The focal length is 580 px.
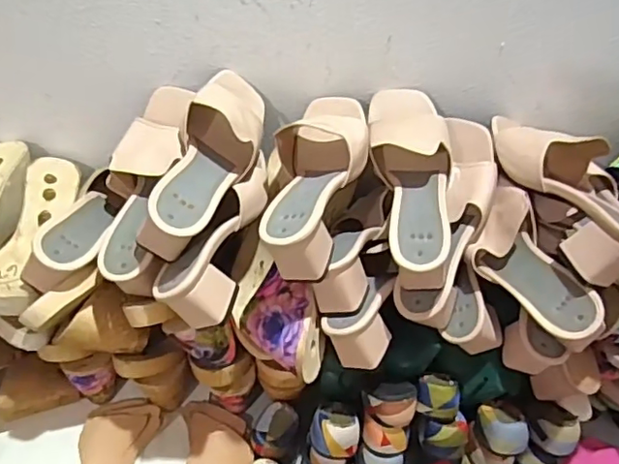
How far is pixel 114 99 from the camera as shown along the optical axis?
0.67m

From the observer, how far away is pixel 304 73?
65.3 cm

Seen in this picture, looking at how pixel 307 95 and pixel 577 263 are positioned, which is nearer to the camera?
pixel 577 263

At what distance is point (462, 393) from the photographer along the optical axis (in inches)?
26.39

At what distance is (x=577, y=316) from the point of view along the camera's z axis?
55.2 centimetres

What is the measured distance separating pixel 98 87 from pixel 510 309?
529 millimetres

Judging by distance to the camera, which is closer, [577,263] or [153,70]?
[577,263]

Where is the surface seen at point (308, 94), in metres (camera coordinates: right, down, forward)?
(-0.001, -0.158, 0.668)

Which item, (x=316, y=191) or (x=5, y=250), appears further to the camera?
(x=5, y=250)

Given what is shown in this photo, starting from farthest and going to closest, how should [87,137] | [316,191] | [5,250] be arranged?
[87,137]
[5,250]
[316,191]

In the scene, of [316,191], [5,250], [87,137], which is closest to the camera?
[316,191]

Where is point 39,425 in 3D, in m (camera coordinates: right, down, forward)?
(-0.323, 0.232, 0.685)

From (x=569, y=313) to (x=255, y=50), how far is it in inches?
16.58

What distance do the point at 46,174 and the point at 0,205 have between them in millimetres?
63

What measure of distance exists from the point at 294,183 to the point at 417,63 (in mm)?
203

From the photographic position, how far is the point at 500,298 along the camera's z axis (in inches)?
26.06

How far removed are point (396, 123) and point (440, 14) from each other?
119 mm

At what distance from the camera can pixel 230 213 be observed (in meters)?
0.57

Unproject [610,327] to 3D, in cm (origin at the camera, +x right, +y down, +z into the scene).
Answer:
(31.1, 9.9, 60.1)

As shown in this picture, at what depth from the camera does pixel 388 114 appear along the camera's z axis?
654mm

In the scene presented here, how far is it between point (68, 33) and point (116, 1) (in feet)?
0.22

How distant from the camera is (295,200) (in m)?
0.55

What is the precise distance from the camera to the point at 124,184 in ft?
2.04
